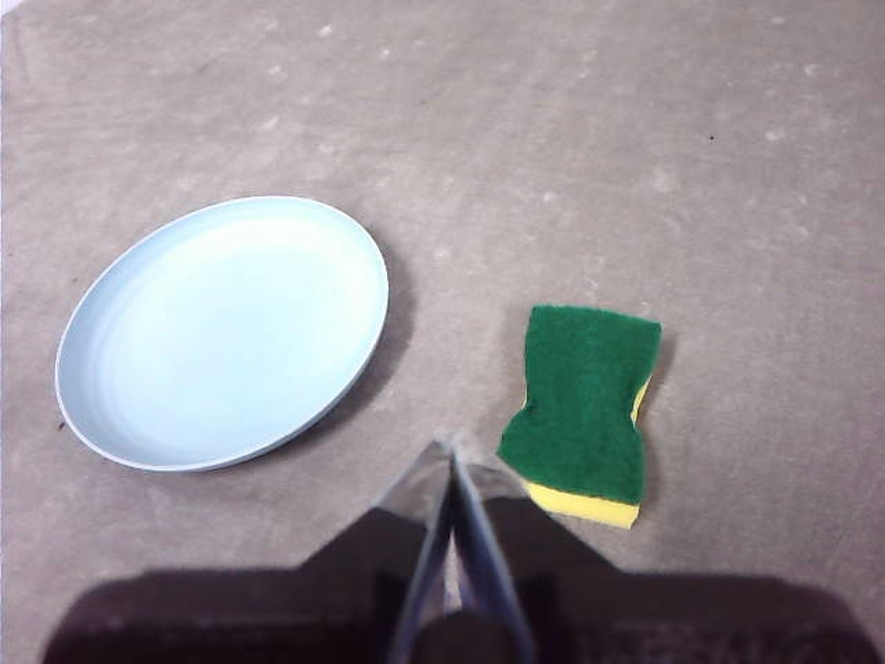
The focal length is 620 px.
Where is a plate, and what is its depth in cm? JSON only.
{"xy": [219, 338], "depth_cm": 39.3}
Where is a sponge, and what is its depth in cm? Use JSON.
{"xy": [573, 441], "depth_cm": 28.8}
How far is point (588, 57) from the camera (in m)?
0.520
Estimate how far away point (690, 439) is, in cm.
31.5
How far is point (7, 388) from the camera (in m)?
0.400
